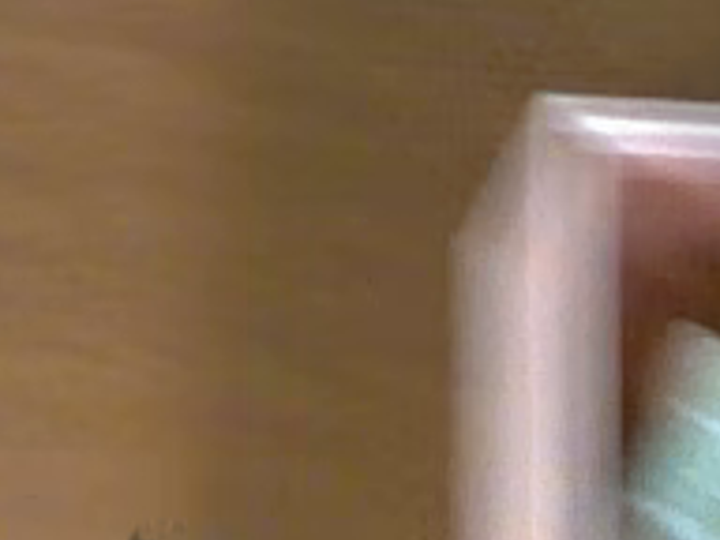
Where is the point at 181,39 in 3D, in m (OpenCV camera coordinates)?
(-0.041, -0.055, 0.301)

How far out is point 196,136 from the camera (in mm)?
295

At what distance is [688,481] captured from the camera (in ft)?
0.813

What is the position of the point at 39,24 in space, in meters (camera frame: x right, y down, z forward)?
(-0.073, -0.058, 0.300)

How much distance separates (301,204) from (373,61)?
41 millimetres

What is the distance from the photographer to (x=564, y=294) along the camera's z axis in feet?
0.643

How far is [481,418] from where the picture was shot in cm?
28.1

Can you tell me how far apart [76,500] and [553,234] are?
0.125 meters

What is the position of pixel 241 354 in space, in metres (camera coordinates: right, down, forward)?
(-0.024, 0.018, 0.283)

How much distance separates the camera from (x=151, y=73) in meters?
0.299

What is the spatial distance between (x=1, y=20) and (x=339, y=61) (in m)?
0.077

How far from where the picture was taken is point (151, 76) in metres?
0.298

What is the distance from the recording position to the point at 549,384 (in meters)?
0.196

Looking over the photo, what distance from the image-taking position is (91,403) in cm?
27.9

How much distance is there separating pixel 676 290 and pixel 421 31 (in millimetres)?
90

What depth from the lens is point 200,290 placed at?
28.6 cm

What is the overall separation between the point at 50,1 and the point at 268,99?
2.17 inches
